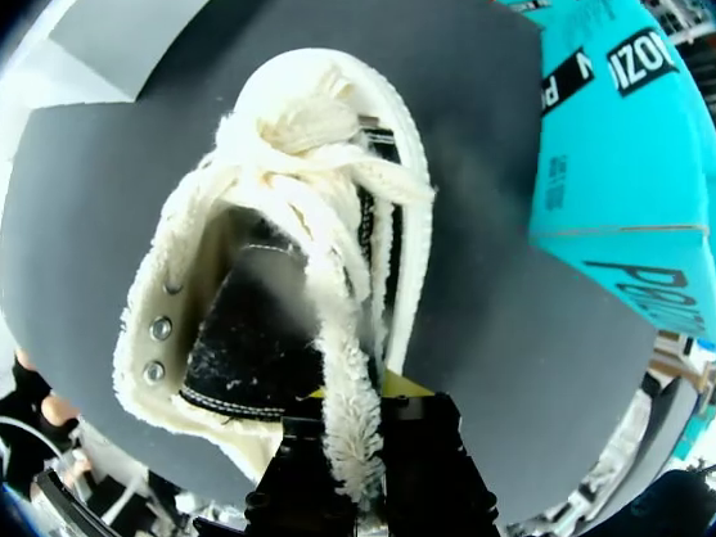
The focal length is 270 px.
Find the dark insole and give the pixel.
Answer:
(251, 341)

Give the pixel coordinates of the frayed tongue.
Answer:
(345, 406)

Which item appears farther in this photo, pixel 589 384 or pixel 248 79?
pixel 589 384

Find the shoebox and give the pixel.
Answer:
(617, 161)

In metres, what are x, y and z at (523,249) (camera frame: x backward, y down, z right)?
(-0.194, -0.016, 0.136)

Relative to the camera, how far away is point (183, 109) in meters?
0.163

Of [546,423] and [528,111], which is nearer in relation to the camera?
[528,111]

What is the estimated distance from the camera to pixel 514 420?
8.24 inches

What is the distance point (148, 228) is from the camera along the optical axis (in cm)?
16.9

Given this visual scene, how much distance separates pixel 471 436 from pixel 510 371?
2.88 inches

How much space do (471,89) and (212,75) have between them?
0.220 meters

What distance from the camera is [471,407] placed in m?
0.202

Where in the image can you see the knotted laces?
(310, 148)

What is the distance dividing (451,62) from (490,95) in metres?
0.045

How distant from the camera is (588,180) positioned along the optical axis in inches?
5.01

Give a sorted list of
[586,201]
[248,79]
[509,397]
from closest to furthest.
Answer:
[586,201], [248,79], [509,397]

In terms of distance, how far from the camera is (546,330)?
0.666 ft

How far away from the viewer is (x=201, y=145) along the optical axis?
16.8 centimetres

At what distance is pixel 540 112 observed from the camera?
0.186 m

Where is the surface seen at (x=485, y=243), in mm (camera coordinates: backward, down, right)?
(-191, -19, 96)

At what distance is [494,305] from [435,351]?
6.0 cm
